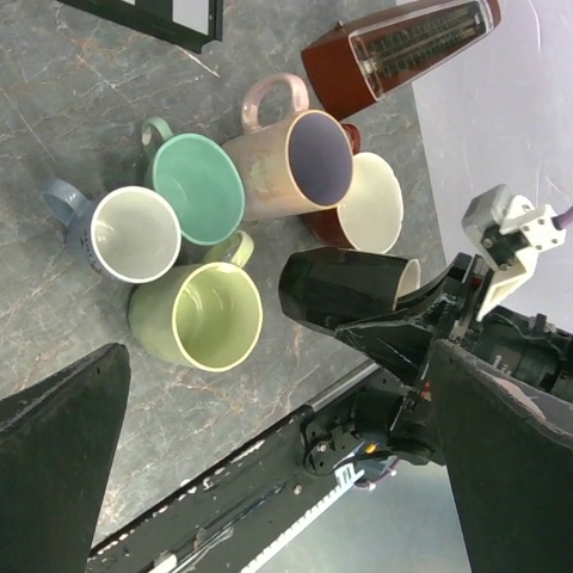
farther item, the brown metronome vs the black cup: The brown metronome
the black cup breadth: 6.4 cm
